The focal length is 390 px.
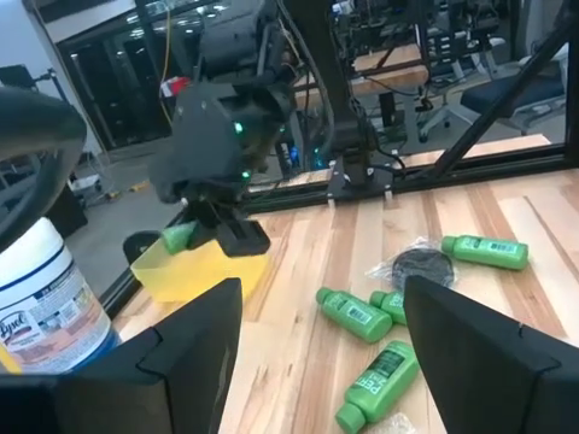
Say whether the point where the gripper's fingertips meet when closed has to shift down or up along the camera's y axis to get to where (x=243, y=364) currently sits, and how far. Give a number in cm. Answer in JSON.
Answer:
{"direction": "down", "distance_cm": 14.9}

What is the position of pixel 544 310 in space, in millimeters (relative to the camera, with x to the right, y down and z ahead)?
(267, 98, 402)

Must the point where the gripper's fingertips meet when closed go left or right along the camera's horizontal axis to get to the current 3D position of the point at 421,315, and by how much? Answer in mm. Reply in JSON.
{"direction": "right", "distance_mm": 21}

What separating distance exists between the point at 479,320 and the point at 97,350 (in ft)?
1.47

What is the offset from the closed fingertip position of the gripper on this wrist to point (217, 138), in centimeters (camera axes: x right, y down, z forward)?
(-6.9, -8.4, 20.8)

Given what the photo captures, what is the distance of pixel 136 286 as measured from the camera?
66.3 centimetres

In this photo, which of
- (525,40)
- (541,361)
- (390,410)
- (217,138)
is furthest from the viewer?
(525,40)

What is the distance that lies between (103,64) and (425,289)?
5.57m

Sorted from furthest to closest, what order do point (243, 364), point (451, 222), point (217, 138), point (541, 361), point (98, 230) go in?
point (98, 230) → point (451, 222) → point (243, 364) → point (217, 138) → point (541, 361)

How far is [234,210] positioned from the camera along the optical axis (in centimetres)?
42.5

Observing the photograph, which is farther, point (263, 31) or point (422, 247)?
point (422, 247)

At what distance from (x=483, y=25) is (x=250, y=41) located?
1892 mm

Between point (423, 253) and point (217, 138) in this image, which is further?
point (423, 253)

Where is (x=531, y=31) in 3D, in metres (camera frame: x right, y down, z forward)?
(1.424, -1.089, 2.279)

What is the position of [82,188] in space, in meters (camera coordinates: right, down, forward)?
(-2.249, -0.307, 4.247)

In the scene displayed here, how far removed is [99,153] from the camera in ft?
16.94

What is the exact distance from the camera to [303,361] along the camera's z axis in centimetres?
42.8

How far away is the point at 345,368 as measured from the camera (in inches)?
15.88

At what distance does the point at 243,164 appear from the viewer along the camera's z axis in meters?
0.33

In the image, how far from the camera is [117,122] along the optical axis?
5061 millimetres

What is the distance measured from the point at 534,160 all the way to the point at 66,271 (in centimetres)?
73.0

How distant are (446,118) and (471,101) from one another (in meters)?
0.78

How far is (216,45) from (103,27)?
518.6cm

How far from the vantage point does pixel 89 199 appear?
4.25 metres

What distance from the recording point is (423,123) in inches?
119.93

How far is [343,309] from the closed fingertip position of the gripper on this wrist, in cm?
35.3

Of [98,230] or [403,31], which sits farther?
[98,230]
